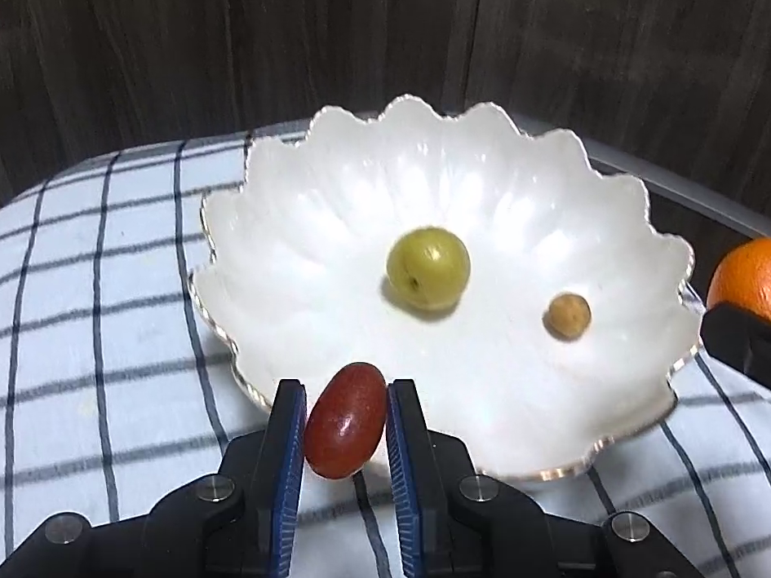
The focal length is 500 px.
Q1. A horizontal line sweeps up the photo from the bottom edge. Which of the green fruit at (425,262) or the red oval fruit at (348,416) does it touch first?
A1. the red oval fruit

Q2. If the wrist turned the camera toward the checked cloth at (67,380), would it be turning right or left?
A2. left

Q3. Where should a robot be, right or left of the checked cloth at (67,380), to push it away from the side edge of the picture it's nearest?
A3. left

Q4. Under the rule 'ignore the red oval fruit at (348,416) unless it is the nearer of it and the green fruit at (425,262) to the lens', is the red oval fruit at (348,416) ignored?
A4. no

Q5. If you scatter-plot the objects' pixel coordinates on matplotlib's default y-up axes without inverting them, which of the red oval fruit at (348,416) or the green fruit at (425,262) is plotted higher?
A5. the red oval fruit

